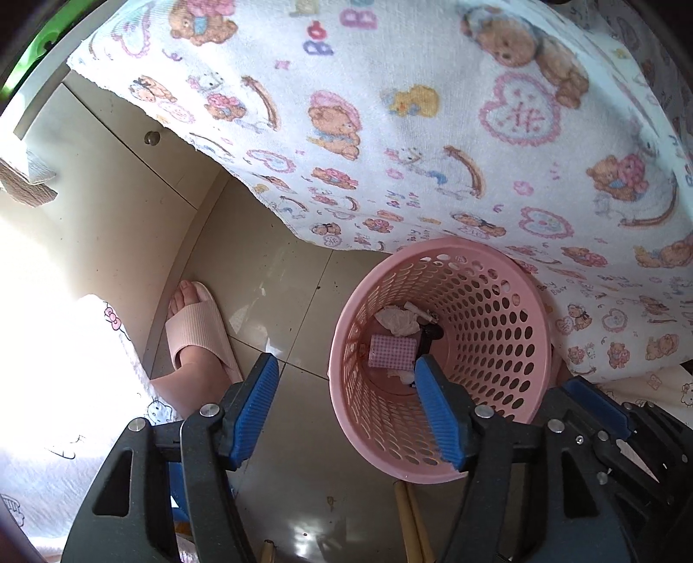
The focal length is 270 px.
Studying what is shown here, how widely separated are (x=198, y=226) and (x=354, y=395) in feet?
1.31

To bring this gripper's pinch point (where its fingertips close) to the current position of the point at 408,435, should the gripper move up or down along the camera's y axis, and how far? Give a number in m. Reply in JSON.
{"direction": "down", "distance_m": 0.148}

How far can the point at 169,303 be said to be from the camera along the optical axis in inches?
16.34

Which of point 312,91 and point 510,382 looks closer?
point 312,91

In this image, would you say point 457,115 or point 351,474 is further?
point 351,474

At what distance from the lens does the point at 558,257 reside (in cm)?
13.6

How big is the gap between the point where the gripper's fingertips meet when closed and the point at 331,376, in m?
0.10

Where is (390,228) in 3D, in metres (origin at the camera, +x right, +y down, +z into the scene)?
(0.050, -0.067, 0.285)

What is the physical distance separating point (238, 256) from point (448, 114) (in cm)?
44.5

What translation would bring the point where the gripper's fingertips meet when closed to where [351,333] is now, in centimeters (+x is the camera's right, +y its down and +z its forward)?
(0.6, 0.7, 12.1)

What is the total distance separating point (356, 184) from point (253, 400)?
14.0cm

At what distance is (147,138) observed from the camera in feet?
0.71

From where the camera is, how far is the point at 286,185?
0.21m

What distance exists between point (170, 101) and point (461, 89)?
13.9 centimetres

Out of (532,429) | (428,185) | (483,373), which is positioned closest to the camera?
(532,429)

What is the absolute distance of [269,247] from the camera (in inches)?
17.93

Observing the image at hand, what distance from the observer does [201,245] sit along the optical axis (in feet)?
1.48

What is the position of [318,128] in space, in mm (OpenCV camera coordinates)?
(-12, -73, 105)

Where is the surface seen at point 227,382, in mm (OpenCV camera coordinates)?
(-192, 153, 387)

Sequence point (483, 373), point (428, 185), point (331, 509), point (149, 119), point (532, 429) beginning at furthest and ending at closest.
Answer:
point (331, 509) > point (483, 373) > point (149, 119) > point (428, 185) > point (532, 429)

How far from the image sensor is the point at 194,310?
1.263 feet

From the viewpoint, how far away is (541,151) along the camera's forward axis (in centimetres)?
6.0

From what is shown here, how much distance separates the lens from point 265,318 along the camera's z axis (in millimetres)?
441

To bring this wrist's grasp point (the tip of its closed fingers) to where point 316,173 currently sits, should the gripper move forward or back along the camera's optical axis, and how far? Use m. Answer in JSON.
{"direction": "forward", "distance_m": 0.033}

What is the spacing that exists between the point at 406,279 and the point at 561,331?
8.47 inches

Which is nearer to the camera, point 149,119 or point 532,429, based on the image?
point 532,429

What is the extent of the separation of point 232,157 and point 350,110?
5.02 inches
